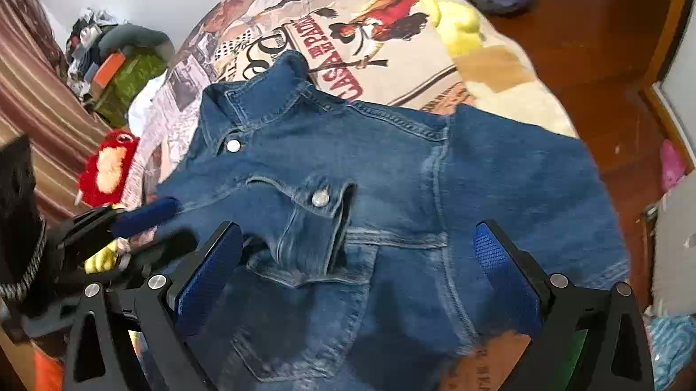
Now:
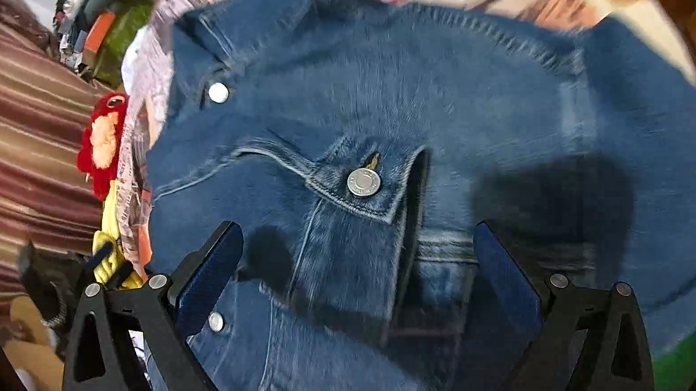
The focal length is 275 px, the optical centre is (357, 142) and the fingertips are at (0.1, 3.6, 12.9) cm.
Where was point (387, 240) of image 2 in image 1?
[330, 228]
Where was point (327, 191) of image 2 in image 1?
[301, 203]
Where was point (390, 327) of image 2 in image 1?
[325, 277]
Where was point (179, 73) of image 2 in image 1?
[204, 129]
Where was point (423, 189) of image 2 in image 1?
[351, 206]
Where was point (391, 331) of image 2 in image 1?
[325, 279]
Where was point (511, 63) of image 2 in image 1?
[408, 136]
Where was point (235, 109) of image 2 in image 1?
[244, 157]
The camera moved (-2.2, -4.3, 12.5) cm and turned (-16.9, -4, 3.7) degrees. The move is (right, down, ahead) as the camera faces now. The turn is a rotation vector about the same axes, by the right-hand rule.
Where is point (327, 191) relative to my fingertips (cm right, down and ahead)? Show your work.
In image 1: (301, 203)
Lens distortion: too large to triangulate
Depth by eye: about 16.4 cm
Right of the camera = (x - centre x) * depth / focal length = (327 - 357) * 16.4 / 275 = -1.8 cm
Down from the camera = (y - centre y) * depth / focal length = (191 - 142) * 16.4 / 275 = 2.9 cm
Offset = (right, down, depth) - fingertips = (-1.8, 2.9, 16.4) - (0.1, 3.6, 12.9) = (-1.9, -0.7, 3.5) cm
Between the fingers? no
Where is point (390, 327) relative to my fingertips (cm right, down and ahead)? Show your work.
In image 1: (325, 277)
Lens distortion: too large to triangulate
Depth by eye: about 12.1 cm
Right of the camera: about 1.7 cm
Down from the camera: about 9.9 cm
Offset = (right, down, depth) - fingertips = (1.7, 9.9, 12.1) - (0.1, 3.6, 12.9) = (1.6, 6.3, -0.8) cm
Between the fingers? no
